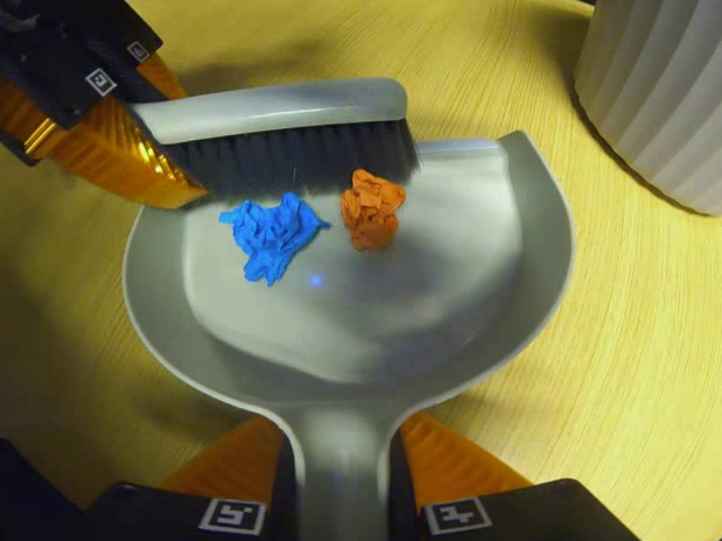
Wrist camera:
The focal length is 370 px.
[request] how wide is the crumpled orange scrap at column 372, row 206, more than 4 centimeters?
[reply] No
[request] So how far is the grey dustpan at column 397, row 307 from the crumpled blue scrap at column 274, row 234? Report lengths in cm. Number only.
[reply] 6.8
[request] How far back from the lens is the crumpled blue scrap at column 274, row 234? Report lengths in cm. Number only.
[reply] 17.4
